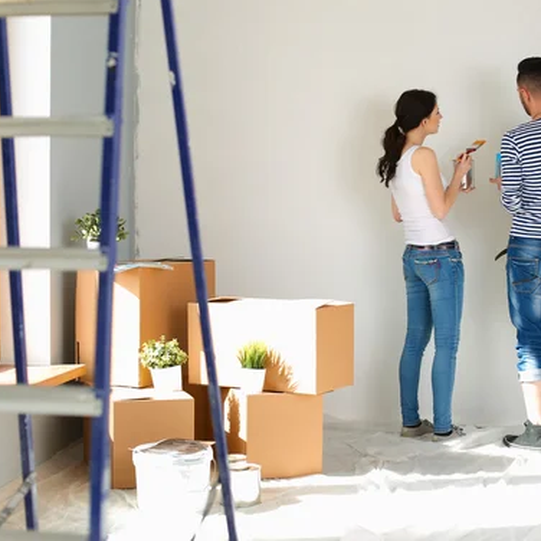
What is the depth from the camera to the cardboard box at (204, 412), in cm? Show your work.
Edge pixels: (204, 385), (204, 440)
Real size across the line of sight ≈ 21.5 cm
Size in the image = 440 - 385 = 55 px
Focal length ≈ 960 px
Depth = focal length · real size / size in the image = 960 · 21.5 / 55 = 375.3 cm
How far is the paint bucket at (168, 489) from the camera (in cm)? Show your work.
Edge pixels: (173, 438), (173, 540)
Real size across the line of sight ≈ 31.4 cm
Size in the image = 540 - 438 = 102 px
Depth = focal length · real size / size in the image = 960 · 31.4 / 102 = 295.5 cm
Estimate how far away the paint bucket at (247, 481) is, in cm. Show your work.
Edge pixels: (245, 460), (245, 507)
Real size across the line of sight ≈ 14.6 cm
Size in the image = 507 - 460 = 47 px
Depth = focal length · real size / size in the image = 960 · 14.6 / 47 = 298.2 cm
